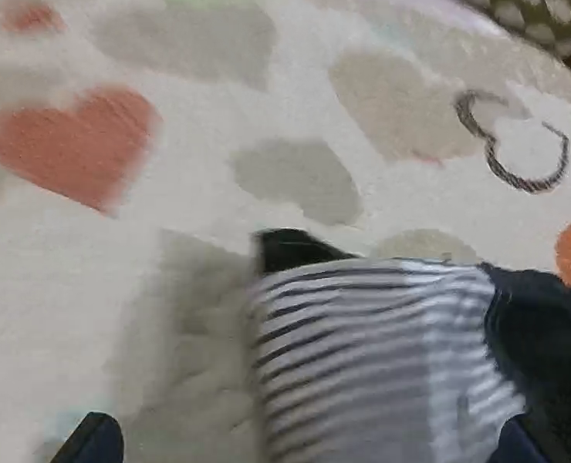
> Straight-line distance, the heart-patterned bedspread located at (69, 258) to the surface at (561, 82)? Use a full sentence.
A string stretched from the heart-patterned bedspread located at (69, 258) to the surface at (561, 82) would measure 52 centimeters.
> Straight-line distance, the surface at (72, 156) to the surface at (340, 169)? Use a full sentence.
A string stretched from the surface at (72, 156) to the surface at (340, 169) would measure 14 centimeters.
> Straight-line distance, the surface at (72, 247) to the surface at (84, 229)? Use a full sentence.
A string stretched from the surface at (72, 247) to the surface at (84, 229) would measure 1 centimeter.
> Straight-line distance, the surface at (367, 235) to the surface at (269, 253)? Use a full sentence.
A string stretched from the surface at (367, 235) to the surface at (269, 253) would measure 7 centimeters.
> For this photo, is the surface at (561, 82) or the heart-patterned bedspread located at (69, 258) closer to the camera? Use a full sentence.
Of the two, the surface at (561, 82) and the heart-patterned bedspread located at (69, 258), the one nearest the camera is the heart-patterned bedspread located at (69, 258).
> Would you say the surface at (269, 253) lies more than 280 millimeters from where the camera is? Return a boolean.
False
